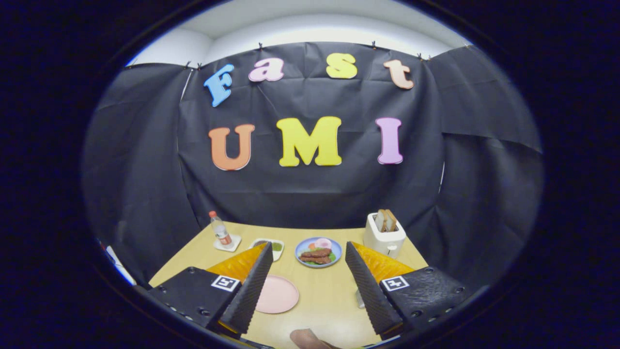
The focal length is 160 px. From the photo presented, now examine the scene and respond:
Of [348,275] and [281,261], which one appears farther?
[281,261]

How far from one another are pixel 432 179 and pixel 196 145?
5.358 feet

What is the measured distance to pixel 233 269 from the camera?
3.17 inches

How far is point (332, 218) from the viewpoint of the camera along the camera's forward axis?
0.932 m

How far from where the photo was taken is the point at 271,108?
2.654ft

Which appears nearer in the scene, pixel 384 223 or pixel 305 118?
pixel 384 223

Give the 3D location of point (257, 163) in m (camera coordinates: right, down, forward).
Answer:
(-0.332, -0.103, 0.869)

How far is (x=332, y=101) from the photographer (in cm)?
79.4

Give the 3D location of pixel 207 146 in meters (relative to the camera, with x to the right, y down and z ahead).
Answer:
(-0.717, -0.249, 0.848)

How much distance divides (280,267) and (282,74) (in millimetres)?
1195

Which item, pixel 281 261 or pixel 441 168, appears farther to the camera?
pixel 441 168

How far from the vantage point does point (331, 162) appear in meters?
0.864

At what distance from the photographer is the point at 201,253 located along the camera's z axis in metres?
0.511

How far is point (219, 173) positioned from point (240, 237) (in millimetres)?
485

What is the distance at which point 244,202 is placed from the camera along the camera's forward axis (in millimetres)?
916

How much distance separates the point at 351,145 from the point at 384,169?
0.841 feet

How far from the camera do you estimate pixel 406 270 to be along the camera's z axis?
7.6 centimetres

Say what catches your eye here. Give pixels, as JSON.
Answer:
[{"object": "pale wooden table", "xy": [319, 300]}]
